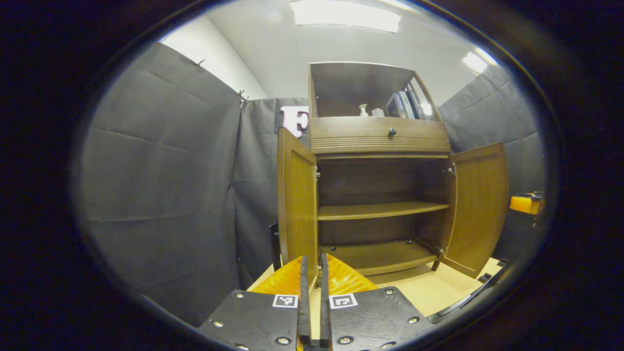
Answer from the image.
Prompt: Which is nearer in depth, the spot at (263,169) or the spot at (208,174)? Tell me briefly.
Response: the spot at (208,174)

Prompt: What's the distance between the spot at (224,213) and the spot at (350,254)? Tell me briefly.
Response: Best guess: 0.850 m.

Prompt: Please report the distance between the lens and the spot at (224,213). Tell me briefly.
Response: 0.923 m.

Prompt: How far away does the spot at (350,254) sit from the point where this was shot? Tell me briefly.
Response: 0.722 m, roughly.

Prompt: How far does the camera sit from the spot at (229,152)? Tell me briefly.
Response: Around 1.064 m.

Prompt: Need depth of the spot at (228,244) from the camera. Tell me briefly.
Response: Maybe 0.873 m.

